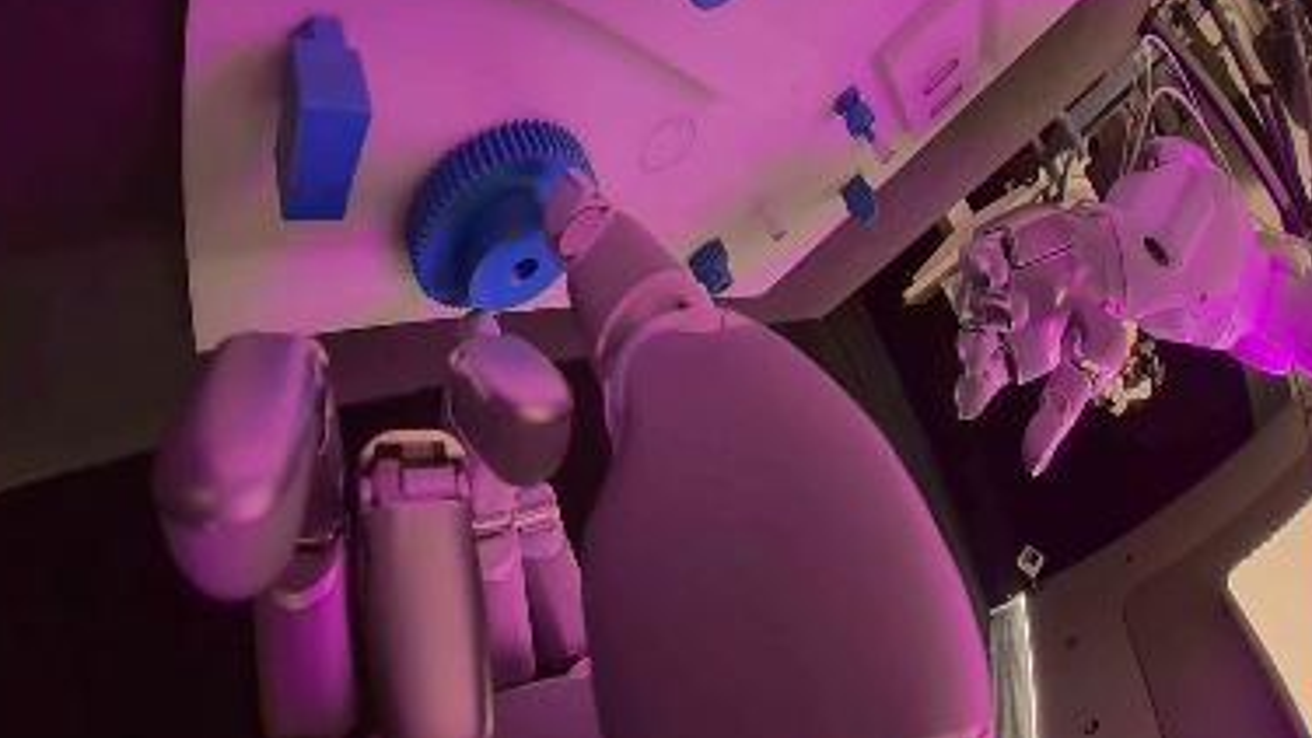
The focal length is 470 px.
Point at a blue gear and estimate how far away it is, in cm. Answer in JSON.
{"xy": [474, 225], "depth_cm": 11.9}
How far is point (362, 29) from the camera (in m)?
0.07
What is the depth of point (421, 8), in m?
0.07
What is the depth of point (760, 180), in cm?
21.0
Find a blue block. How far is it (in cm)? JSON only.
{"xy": [327, 110], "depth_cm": 5.8}
